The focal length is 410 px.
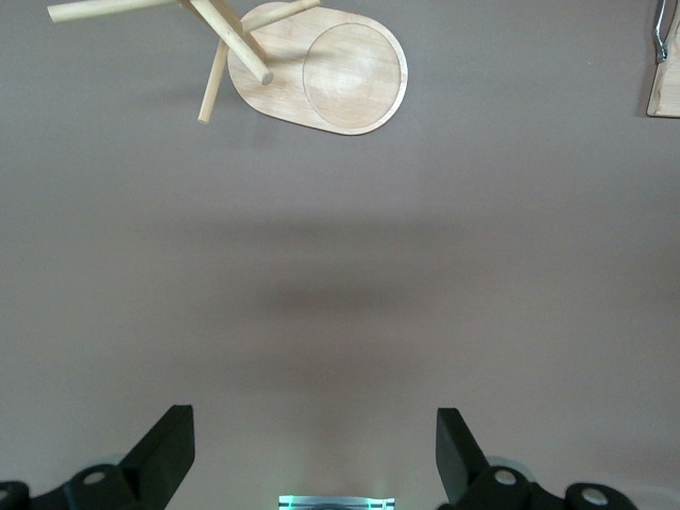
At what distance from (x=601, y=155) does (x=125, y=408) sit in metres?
0.771

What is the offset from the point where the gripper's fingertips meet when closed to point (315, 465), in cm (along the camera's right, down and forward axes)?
(-3.6, 27.5, 50.5)

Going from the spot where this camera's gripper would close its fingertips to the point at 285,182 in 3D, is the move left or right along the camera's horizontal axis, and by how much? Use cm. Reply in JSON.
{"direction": "left", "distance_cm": 6.5}

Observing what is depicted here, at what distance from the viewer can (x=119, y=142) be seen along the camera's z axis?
0.516 meters

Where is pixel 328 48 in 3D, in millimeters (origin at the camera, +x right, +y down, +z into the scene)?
(-17, -249, 482)

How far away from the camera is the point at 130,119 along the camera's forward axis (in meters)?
0.509

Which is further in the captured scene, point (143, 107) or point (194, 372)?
point (194, 372)

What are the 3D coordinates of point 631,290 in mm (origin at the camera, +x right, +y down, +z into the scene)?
(414, 44, 585)

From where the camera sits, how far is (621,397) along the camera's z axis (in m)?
0.638

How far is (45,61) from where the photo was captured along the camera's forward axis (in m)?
0.489

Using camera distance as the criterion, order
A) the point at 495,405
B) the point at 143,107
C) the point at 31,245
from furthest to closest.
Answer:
the point at 495,405 > the point at 31,245 > the point at 143,107

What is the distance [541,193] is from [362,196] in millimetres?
237

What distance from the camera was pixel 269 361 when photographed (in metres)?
0.611

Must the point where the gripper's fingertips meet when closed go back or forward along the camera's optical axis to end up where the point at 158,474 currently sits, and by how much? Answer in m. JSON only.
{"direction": "back", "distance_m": 0.042}

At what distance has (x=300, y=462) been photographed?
2.191ft

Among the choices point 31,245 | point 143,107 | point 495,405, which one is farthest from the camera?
point 495,405

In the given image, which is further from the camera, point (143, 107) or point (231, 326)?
point (231, 326)

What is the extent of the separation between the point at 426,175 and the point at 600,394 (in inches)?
17.52

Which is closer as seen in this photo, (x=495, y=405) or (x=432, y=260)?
(x=432, y=260)

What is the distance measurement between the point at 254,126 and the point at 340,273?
0.727 ft

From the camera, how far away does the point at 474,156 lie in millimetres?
528

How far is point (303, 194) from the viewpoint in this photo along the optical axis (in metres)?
0.539

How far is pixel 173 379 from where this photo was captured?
0.618 meters

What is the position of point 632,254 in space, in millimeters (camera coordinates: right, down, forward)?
(404, -7, 569)

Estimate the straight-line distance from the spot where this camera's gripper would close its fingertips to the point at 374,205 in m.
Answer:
0.406

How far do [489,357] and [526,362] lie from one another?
0.193ft

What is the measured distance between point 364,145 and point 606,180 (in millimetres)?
323
